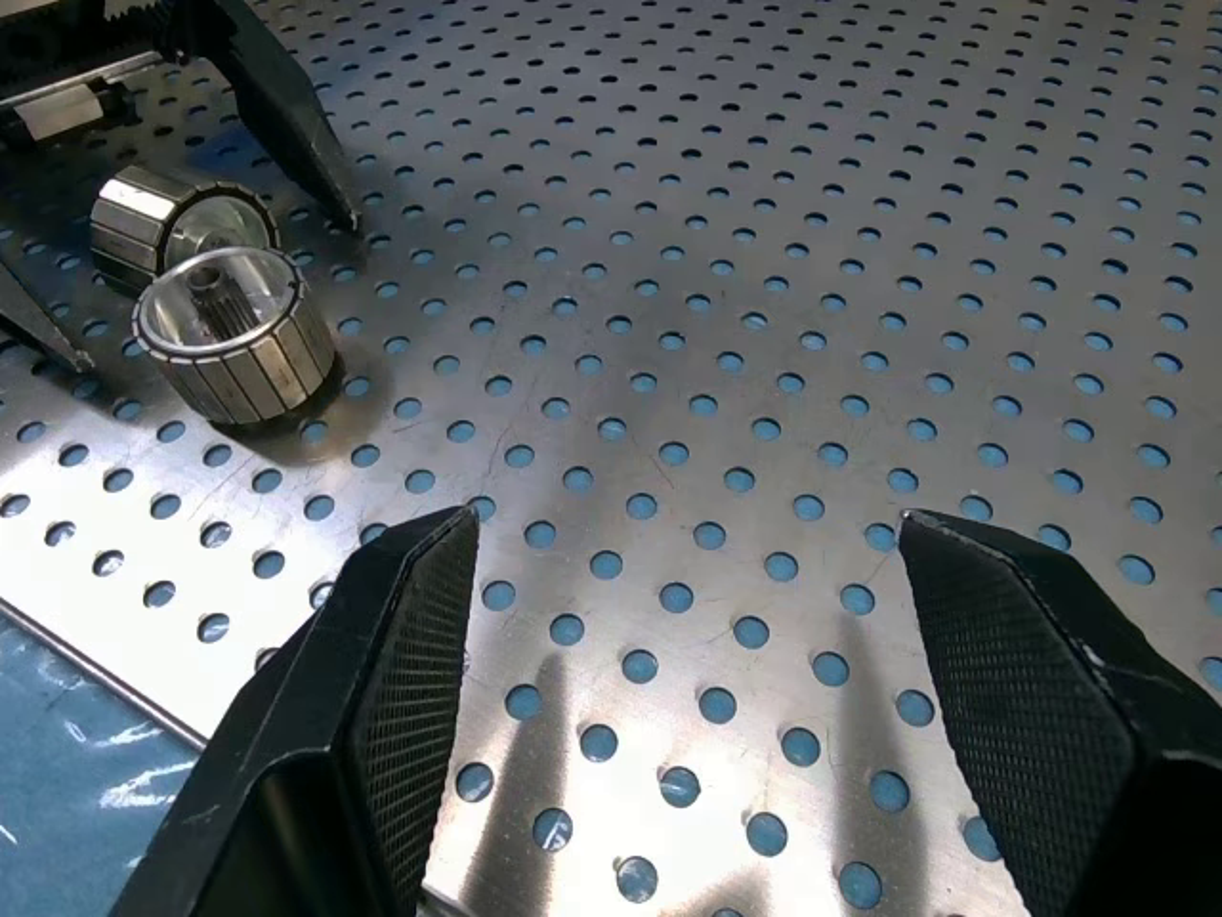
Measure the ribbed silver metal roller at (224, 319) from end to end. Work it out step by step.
Physical size ≈ 4.0 cm
Edge pixels: (194, 258), (273, 415)
Size in pixels = sqrt((273 - 194)^2 + (415 - 258)^2) = 176 px
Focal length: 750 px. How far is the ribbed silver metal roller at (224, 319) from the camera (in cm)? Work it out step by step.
Distance from the camera = focal length * physical size / size in pixels = 750 * 4.0 / 176 = 17.0 cm
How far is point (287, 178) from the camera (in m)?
0.235
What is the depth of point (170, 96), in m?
0.268
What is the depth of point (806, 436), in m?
0.170
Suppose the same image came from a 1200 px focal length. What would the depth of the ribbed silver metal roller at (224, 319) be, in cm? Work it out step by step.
Distance from the camera = focal length * physical size / size in pixels = 1200 * 4.0 / 176 = 27.3 cm
